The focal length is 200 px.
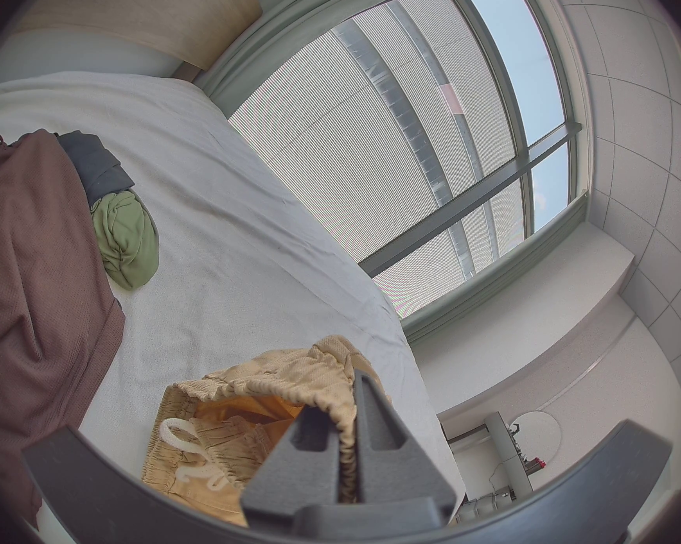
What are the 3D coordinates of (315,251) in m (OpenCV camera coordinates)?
(-0.102, -0.086, 0.824)

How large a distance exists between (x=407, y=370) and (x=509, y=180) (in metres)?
1.549

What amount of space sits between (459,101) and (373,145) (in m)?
0.676

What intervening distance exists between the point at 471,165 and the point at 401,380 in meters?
1.512

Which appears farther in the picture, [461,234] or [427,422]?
[461,234]

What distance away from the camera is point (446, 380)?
5.622 ft

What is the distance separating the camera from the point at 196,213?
1.130 ft

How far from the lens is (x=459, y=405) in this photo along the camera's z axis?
5.111 feet

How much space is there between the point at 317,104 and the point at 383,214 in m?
0.827

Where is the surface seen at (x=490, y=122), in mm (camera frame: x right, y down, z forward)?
(1087, -1074, 1030)

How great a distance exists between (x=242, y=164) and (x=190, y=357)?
699mm

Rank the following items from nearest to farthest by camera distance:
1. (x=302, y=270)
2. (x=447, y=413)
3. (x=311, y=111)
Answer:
(x=302, y=270)
(x=311, y=111)
(x=447, y=413)

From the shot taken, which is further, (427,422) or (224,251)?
(427,422)

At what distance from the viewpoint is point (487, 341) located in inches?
65.53

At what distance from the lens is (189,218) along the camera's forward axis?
32.1 cm

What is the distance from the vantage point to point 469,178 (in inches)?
51.01

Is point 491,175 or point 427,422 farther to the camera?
point 491,175

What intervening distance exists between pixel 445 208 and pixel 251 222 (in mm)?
1411

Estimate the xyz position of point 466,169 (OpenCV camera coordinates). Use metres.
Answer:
(0.939, -0.762, 1.247)

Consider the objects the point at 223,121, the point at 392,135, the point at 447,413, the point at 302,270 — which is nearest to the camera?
the point at 302,270

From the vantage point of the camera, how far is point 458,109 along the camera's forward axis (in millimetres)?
971

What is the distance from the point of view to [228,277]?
346 mm

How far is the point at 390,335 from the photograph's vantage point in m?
1.067
